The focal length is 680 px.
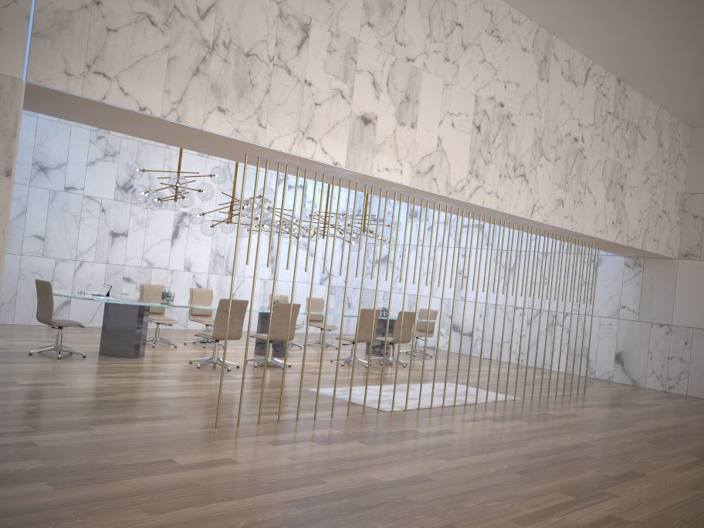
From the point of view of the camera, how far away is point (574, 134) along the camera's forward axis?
32.3 ft

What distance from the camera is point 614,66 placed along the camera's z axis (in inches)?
403

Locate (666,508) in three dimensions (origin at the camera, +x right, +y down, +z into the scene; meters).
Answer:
(2.33, 1.81, 5.14)

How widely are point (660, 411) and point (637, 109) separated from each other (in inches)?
190

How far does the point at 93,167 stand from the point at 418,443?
934 cm

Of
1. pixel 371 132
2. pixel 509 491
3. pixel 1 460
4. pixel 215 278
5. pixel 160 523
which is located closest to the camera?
pixel 160 523

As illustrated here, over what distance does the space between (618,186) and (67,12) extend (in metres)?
8.90

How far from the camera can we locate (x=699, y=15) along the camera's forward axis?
8229 millimetres

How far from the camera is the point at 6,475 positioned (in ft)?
13.7

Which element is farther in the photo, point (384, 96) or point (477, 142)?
point (477, 142)

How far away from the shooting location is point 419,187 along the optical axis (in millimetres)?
7418

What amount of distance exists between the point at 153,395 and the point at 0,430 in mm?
2082

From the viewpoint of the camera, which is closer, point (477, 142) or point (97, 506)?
point (97, 506)

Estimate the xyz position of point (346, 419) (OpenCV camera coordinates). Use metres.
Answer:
(-0.05, 1.60, 7.06)

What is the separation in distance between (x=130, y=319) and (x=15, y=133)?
555 cm

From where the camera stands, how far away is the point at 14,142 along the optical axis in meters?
4.41

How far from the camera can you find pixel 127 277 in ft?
44.7

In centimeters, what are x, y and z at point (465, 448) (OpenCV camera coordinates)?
(104, 170, 634)

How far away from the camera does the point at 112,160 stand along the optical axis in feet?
43.5

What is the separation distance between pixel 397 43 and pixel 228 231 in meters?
5.51

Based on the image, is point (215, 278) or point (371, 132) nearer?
point (371, 132)

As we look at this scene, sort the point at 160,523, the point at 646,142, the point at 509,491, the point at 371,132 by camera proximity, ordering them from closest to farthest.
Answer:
the point at 160,523
the point at 509,491
the point at 371,132
the point at 646,142

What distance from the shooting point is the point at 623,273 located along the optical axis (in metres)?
13.7
